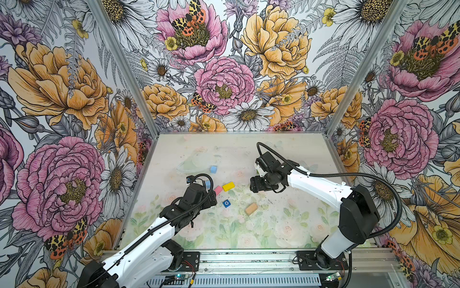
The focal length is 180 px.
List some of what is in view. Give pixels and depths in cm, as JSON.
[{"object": "aluminium front rail", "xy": [274, 263], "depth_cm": 75.8}]
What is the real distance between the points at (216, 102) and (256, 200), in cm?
61.1
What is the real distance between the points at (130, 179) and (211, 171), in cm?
43.4
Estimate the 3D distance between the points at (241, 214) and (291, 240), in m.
0.250
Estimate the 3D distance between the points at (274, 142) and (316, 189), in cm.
68.3
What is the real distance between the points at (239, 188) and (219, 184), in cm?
10.9
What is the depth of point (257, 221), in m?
0.862
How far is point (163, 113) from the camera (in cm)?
115.3
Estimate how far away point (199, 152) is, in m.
1.134
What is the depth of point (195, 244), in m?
0.803
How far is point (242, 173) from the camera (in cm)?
103.1
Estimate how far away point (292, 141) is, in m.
1.205
